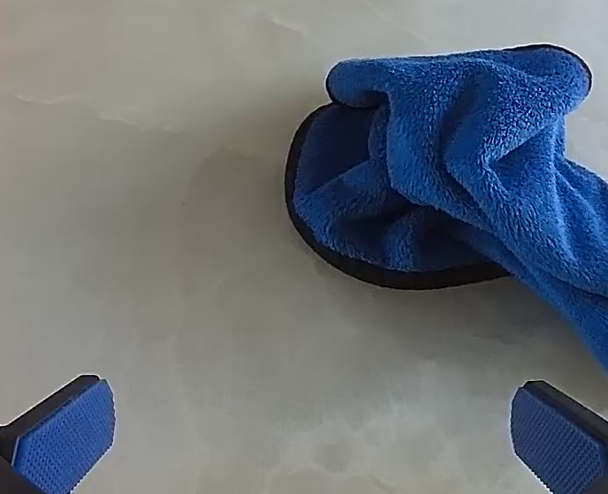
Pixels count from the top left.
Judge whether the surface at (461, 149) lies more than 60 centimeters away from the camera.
no

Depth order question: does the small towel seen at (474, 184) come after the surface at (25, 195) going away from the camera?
no

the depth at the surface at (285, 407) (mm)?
About 250 millimeters.

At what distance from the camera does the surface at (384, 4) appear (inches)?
Close to 17.2 inches.

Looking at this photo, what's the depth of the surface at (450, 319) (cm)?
Estimated at 28.0 centimeters.

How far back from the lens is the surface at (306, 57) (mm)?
Close to 389 millimeters.

